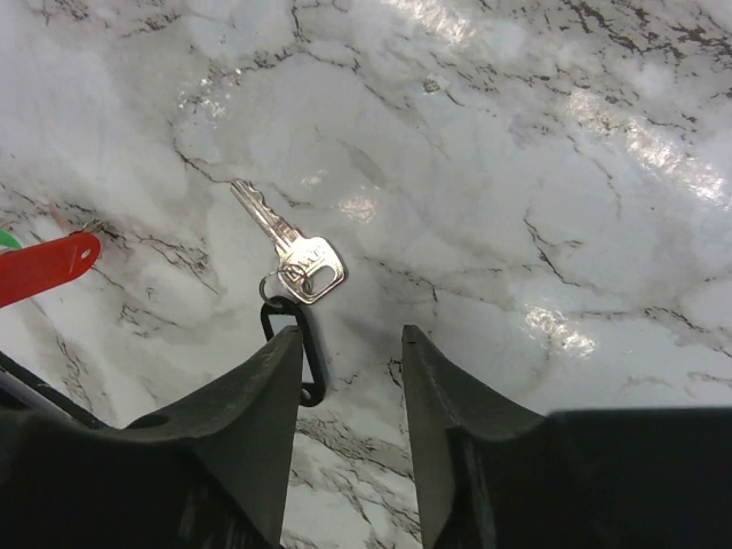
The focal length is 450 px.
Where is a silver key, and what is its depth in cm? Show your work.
Pixel: (311, 256)
Opposite edges: (231, 189), (331, 289)
Size in the image = √((331 − 231)² + (289 − 189)²) = 141 px
Real size ≈ 5.1 cm
Depth = focal length × real size ÷ size in the image = 450 × 5.1 ÷ 141 = 16.3 cm
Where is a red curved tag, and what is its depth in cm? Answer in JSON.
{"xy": [34, 269], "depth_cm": 15.7}
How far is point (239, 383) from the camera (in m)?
0.095
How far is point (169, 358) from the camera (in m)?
0.199
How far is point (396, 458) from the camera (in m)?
0.188
